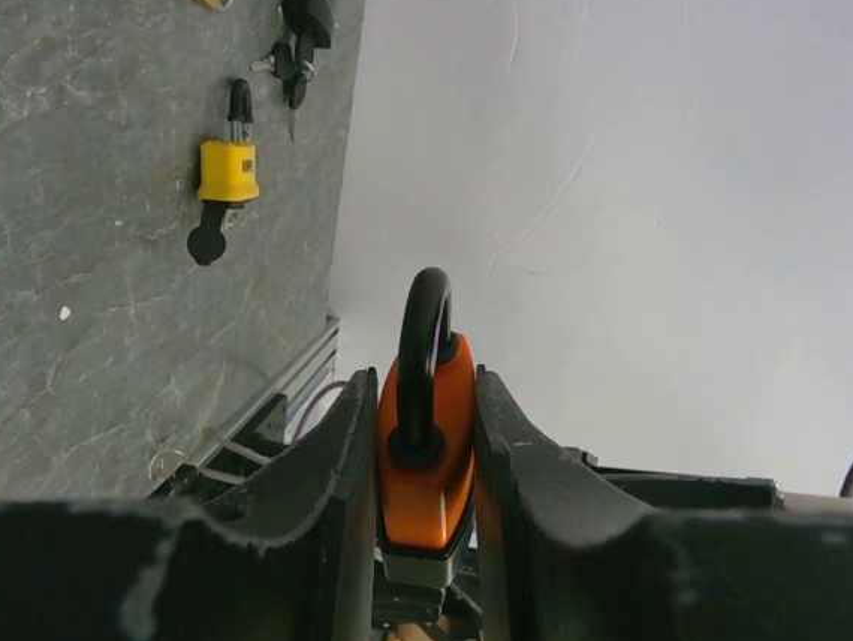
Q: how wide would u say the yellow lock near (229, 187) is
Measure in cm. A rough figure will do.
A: 3 cm.
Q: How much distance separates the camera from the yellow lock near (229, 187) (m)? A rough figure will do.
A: 0.40 m.
